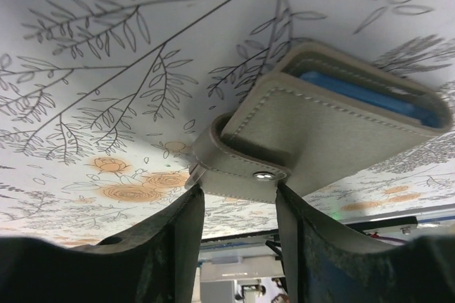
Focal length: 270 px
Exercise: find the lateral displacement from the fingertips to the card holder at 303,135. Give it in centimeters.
2.3 cm right
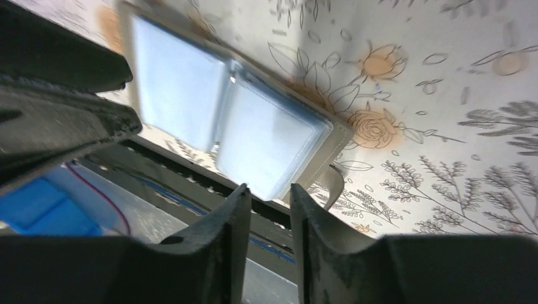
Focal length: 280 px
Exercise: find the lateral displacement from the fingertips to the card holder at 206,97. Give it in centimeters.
4.2 cm left
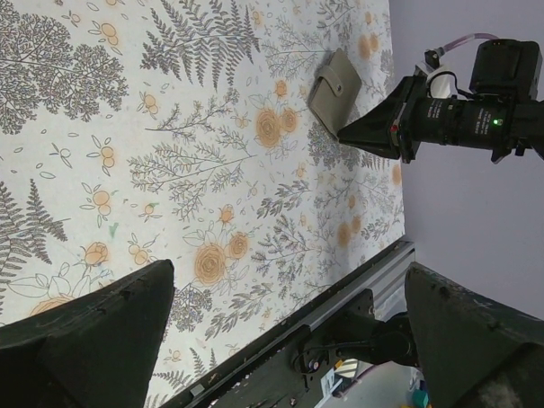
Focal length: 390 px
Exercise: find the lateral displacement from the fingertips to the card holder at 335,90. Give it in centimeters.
6.3 cm right
